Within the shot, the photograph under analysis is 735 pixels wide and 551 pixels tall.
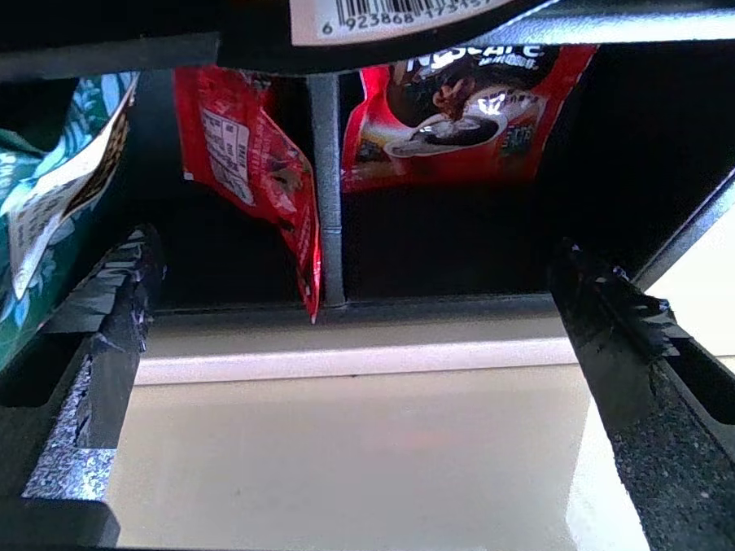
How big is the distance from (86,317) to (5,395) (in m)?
0.02

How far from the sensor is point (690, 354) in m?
0.10

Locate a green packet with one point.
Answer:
(24, 207)

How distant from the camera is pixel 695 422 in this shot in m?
0.08

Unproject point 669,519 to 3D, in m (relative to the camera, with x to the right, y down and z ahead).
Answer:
(0.047, 0.038, 0.087)

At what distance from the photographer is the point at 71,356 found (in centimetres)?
8.7

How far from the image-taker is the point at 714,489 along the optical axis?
0.08m

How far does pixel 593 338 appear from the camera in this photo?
11.8 centimetres

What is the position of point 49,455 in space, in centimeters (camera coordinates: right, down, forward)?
(-4.3, 2.5, 6.6)

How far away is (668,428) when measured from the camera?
0.297 feet

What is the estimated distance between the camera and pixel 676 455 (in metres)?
0.09

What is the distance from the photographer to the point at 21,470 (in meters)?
0.06
